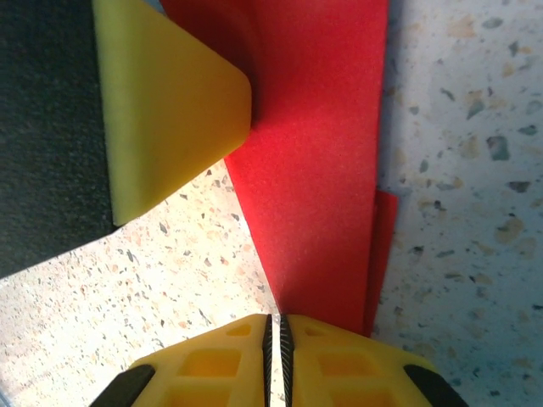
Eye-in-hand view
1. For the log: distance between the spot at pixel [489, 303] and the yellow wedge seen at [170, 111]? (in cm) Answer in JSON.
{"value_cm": 7.1}
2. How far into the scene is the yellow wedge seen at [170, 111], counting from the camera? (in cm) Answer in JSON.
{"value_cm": 5.4}
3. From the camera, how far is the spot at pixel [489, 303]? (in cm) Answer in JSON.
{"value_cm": 6.7}
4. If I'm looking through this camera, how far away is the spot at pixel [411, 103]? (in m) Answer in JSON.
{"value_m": 0.065}
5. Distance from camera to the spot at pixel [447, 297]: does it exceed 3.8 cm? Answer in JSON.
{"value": true}
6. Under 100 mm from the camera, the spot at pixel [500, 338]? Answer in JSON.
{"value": true}
